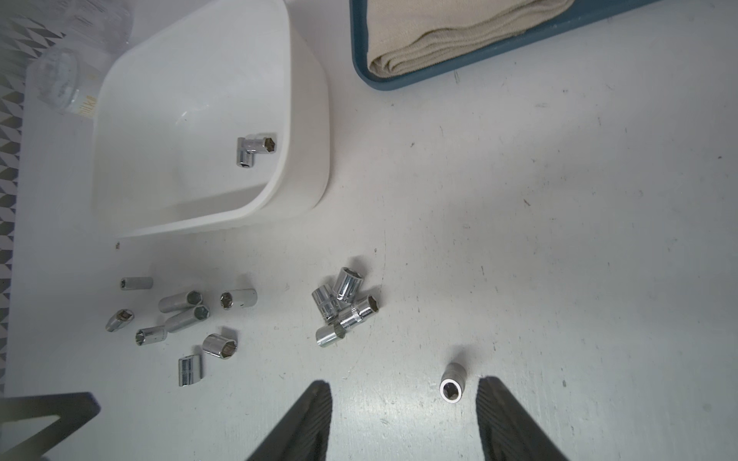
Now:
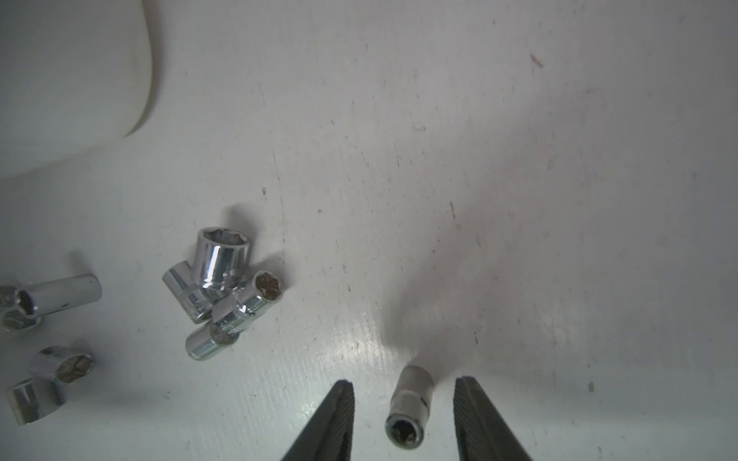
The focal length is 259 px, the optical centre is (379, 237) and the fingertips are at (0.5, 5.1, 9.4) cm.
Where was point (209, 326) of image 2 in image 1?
[333, 325]
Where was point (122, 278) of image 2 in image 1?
[273, 293]
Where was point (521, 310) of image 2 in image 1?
[521, 331]
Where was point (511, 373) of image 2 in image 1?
[515, 371]
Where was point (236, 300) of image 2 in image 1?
[354, 309]
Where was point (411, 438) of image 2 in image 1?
[454, 396]
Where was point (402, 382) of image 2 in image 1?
[446, 373]
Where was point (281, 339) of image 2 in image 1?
[371, 340]
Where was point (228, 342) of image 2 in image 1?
[341, 337]
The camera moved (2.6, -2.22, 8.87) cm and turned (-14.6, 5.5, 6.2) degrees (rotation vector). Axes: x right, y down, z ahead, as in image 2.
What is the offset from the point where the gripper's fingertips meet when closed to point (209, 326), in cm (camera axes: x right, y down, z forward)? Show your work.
Same point in image 1: (333, 325)
Lens distortion: small
With the camera's turn undone = (333, 325) rotated by (14.6, -5.5, -6.2) degrees = (316, 262)
Shift in x = 316 - 209 = 107 px
Pixels from centre = 316 - 379 = -63 px
Depth = (focal length * move right - pixels from centre * move ahead) / shift = (259 * 2.6 - (-63) * 8.87) / 107 = (673.4 - (-558.81)) / 107 = 1232.21 / 107 = 11.5 cm
Right of the camera ~ -7.6 cm
Down from the camera ~ 3.7 cm
Offset = (right, down, depth) - fingertips = (-7.6, 3.7, 11.5) - (0.5, 5.1, 9.4) = (-8.1, -1.4, 2.1) cm
Between the fingers? no
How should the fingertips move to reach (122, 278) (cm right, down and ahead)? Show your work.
Same point in image 1: (273, 293)
Lens distortion: small
With the camera's turn undone = (273, 293) rotated by (14.6, -5.5, -6.2) degrees = (249, 240)
Shift in x = 249 - 122 = 127 px
Pixels from centre = 249 - 379 = -130 px
Depth = (focal length * move right - pixels from centre * move ahead) / shift = (259 * 2.6 - (-130) * 8.87) / 127 = (673.4 - (-1153.1)) / 127 = 1826.5 / 127 = 14.4 cm
Right of the camera ~ -14.4 cm
Down from the camera ~ 2.1 cm
Offset = (right, down, depth) - fingertips = (-14.4, 2.1, 14.4) - (0.5, 5.1, 9.4) = (-14.9, -3.0, 5.0) cm
Between the fingers? no
